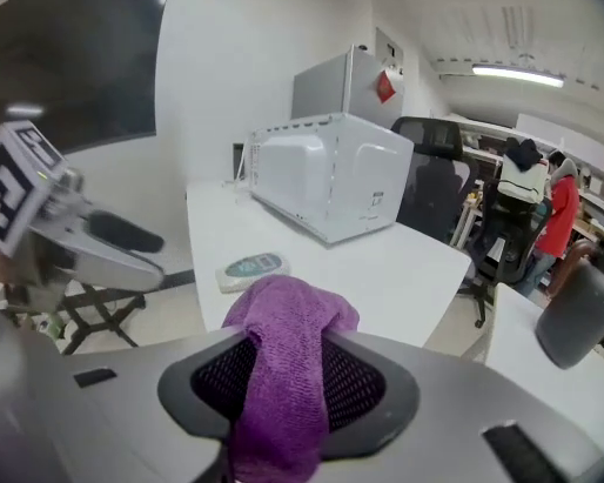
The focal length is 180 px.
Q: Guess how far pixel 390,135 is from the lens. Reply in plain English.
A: In camera coordinates, pixel 390,135 has a depth of 33.4 cm.
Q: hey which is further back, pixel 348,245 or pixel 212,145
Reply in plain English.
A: Given pixel 348,245 and pixel 212,145, the farther one from the lens is pixel 212,145.
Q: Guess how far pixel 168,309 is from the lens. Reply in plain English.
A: Relative to the camera, pixel 168,309 sits at a depth of 101.5 cm.
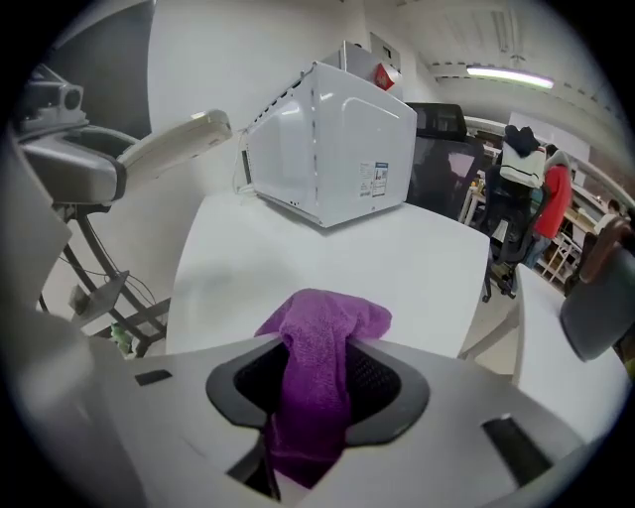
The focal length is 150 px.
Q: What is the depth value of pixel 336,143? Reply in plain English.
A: Pixel 336,143 has a depth from the camera of 18.6 cm.
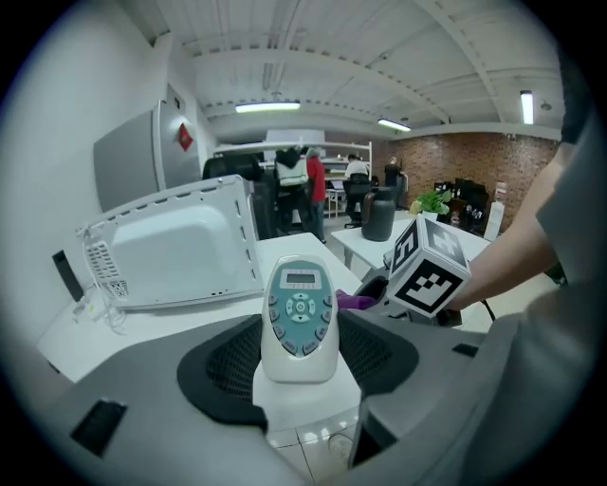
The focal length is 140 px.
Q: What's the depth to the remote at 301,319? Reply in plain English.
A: From where the picture was taken, the remote at 301,319 is about 8.7 cm away.
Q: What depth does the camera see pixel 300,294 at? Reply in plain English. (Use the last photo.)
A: Pixel 300,294 sits 9.8 cm from the camera.
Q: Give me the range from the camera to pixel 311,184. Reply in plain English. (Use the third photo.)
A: Along the camera's viewing axis, pixel 311,184 is 168.9 cm out.
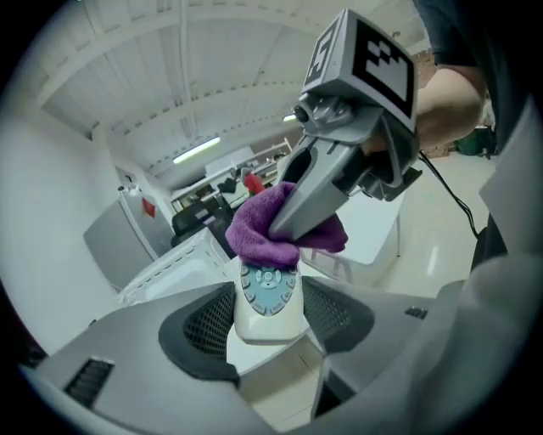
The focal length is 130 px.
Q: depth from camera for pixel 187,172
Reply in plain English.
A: The distance between the camera and pixel 187,172 comes out to 344.0 cm.
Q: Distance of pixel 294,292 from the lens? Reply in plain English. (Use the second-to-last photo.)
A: The camera is separated from pixel 294,292 by 9.8 cm.
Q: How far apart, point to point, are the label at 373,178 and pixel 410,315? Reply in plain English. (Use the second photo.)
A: The real-world distance between the label at 373,178 and pixel 410,315 is approximately 24.9 cm.
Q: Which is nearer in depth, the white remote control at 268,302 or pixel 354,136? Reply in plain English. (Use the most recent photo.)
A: Between the white remote control at 268,302 and pixel 354,136, the one more in the foreground is pixel 354,136.
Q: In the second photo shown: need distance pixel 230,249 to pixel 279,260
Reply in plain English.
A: The 3D distance between pixel 230,249 and pixel 279,260 comes to 10.5 cm.
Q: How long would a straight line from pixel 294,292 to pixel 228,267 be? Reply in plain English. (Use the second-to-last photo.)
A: As the crow flies, pixel 294,292 to pixel 228,267 is 20.3 cm.
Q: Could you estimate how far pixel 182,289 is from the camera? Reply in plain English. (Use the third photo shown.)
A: The photo places pixel 182,289 at a depth of 24.0 cm.
